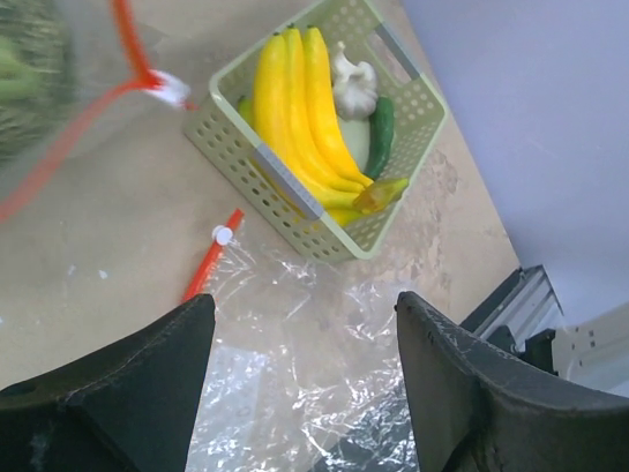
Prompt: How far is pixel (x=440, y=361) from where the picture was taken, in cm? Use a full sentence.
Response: The camera sees pixel (x=440, y=361) at a depth of 9.7 centimetres.

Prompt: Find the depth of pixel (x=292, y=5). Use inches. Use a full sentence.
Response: The camera sees pixel (x=292, y=5) at a depth of 22.8 inches.

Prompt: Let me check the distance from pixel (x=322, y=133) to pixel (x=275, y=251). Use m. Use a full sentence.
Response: A straight line from pixel (x=322, y=133) to pixel (x=275, y=251) would be 0.126 metres long.

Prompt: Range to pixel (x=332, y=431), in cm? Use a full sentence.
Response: Relative to the camera, pixel (x=332, y=431) sits at a depth of 43.2 centimetres.

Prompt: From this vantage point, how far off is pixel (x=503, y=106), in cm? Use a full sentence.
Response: The z-distance from the camera to pixel (x=503, y=106) is 74.3 centimetres.

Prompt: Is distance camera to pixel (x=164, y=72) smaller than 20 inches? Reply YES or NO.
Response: YES

